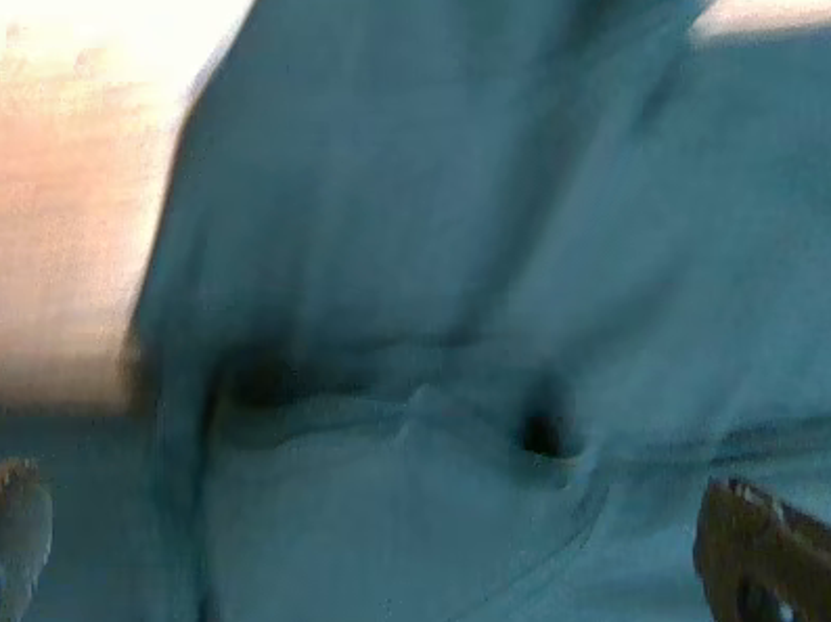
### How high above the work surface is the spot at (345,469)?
Around 0.0 inches

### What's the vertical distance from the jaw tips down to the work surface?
Around 6.1 inches

